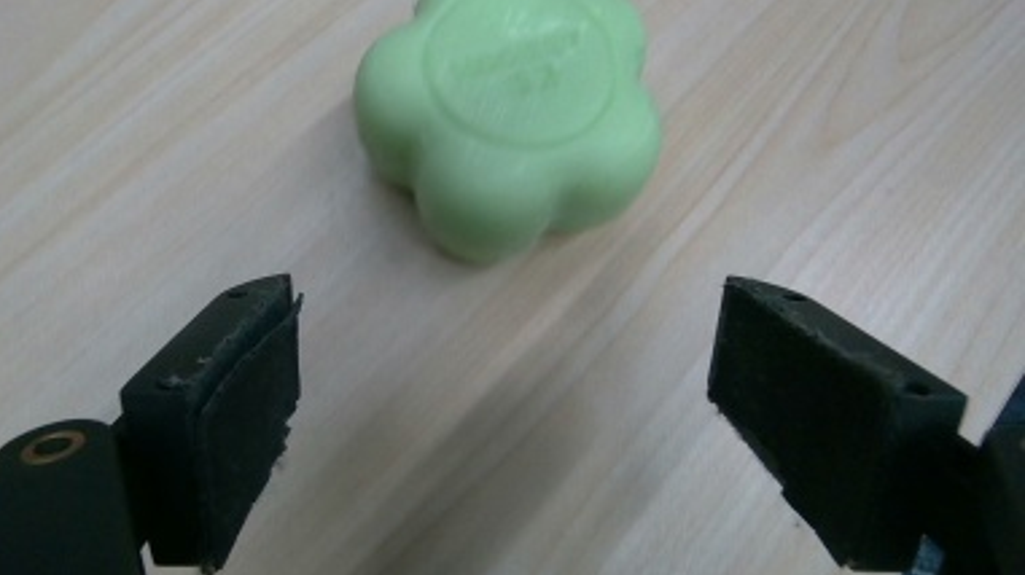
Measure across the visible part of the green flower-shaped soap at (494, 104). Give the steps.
True span ≈ 6.2 cm
Endpoints: (366, 150), (644, 51)
Span in the image = √((644 − 366)² + (150 − 51)²) = 295 px
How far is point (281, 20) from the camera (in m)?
0.157
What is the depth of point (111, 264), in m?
0.136
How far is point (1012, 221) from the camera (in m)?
0.151
